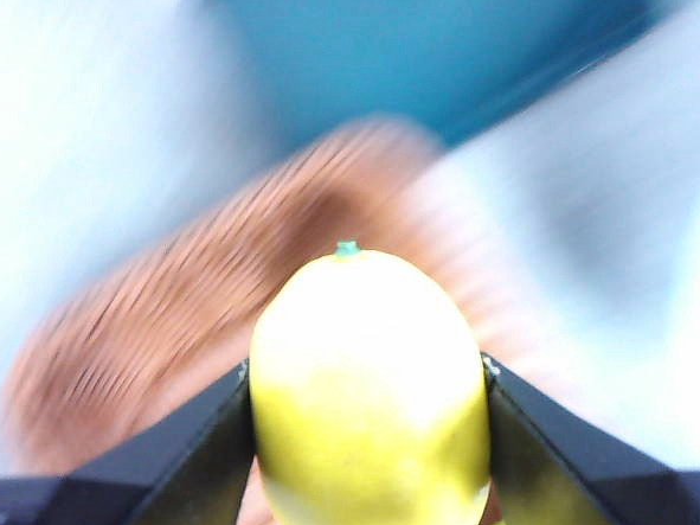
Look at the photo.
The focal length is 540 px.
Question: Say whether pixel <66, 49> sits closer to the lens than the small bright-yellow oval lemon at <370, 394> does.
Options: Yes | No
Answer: No

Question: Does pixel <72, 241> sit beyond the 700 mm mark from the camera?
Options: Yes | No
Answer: No

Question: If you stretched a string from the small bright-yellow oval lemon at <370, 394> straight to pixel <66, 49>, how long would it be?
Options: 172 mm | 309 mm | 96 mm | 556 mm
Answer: 309 mm

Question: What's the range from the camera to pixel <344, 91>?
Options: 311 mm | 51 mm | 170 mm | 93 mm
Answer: 311 mm

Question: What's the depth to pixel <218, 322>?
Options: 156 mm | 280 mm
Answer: 280 mm

